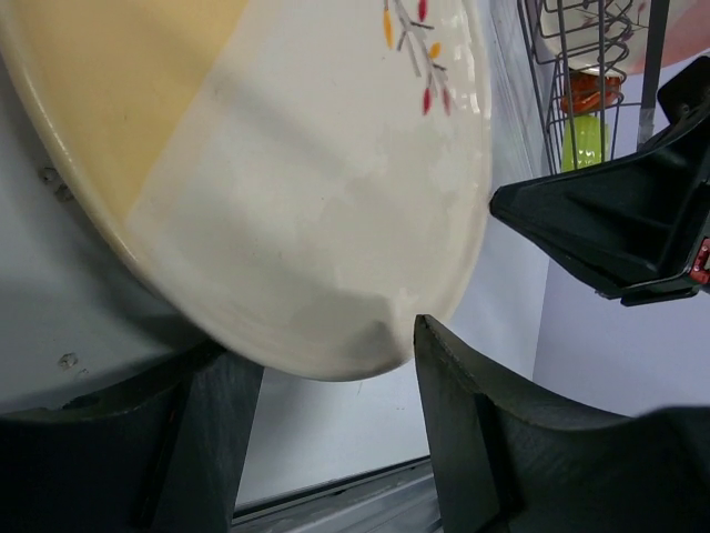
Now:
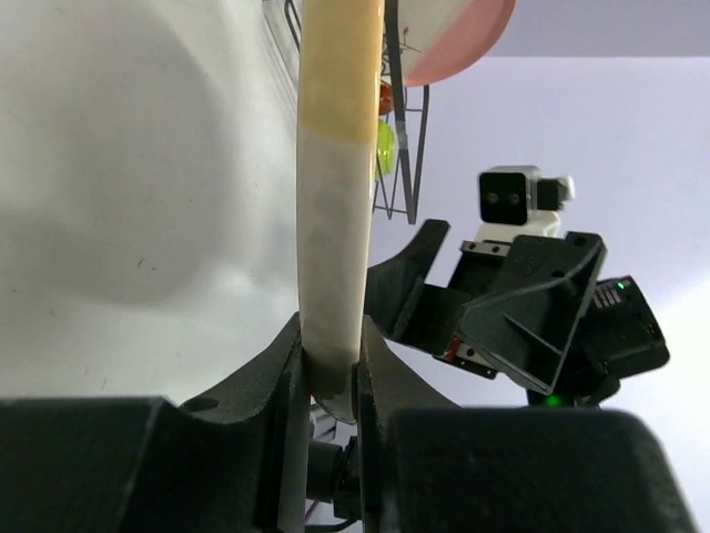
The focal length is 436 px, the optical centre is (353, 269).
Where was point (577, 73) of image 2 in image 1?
out of view
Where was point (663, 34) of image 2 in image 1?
out of view
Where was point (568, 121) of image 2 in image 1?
out of view
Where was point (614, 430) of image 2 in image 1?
on the gripper
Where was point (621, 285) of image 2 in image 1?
out of view
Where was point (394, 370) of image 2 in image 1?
on the gripper
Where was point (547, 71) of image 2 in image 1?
out of view
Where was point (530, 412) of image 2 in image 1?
on the gripper
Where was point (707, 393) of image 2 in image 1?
out of view
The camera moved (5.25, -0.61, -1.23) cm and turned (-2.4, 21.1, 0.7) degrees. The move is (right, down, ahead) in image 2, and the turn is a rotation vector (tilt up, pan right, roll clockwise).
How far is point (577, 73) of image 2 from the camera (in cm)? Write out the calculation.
In image 1: out of view, so can't triangulate
Depth: about 83.5 cm
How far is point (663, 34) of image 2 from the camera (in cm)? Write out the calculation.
In image 1: out of view, so can't triangulate
Depth: about 75.8 cm
